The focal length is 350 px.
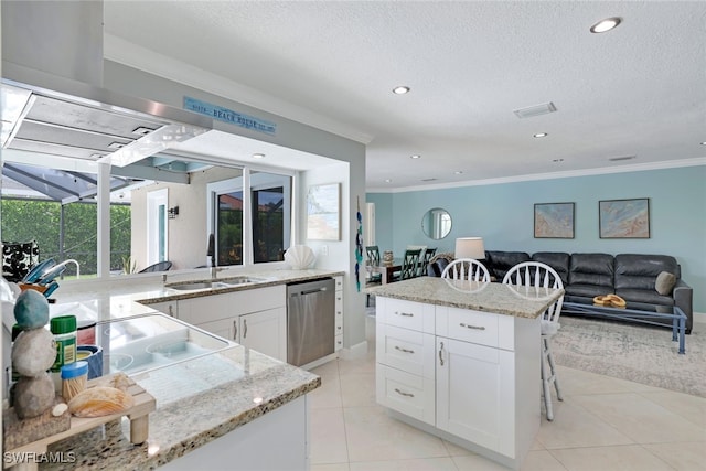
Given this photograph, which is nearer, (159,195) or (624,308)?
(159,195)

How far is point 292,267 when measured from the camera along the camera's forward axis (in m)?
3.88

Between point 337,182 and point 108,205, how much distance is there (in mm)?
2026

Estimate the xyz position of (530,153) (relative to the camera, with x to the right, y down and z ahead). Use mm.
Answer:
(2382, -1098, 4645)

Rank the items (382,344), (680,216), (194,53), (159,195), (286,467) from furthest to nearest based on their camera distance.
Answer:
(680,216), (159,195), (382,344), (194,53), (286,467)

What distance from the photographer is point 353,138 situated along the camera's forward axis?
359cm

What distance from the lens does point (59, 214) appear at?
94.5 inches

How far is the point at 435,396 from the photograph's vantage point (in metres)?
2.16

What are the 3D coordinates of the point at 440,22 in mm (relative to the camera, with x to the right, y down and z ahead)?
(438, -1064, 1726)

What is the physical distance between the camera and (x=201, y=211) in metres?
3.49

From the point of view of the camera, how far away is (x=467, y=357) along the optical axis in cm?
203

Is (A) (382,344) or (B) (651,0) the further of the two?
(A) (382,344)

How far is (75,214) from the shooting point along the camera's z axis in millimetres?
2475

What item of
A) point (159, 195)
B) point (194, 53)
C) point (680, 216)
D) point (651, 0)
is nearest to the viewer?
point (651, 0)

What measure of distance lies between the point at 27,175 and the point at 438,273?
17.1 ft

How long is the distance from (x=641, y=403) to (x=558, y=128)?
2.51m

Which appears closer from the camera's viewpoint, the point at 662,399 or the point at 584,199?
the point at 662,399

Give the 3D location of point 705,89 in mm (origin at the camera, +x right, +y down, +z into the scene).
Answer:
(2594, -1072, 2541)

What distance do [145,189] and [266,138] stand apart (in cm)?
121

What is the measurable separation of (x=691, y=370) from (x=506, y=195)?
4134mm

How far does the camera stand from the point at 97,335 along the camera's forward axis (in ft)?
4.61

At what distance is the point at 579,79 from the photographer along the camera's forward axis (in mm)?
2369

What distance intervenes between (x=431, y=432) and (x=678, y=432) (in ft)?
5.38
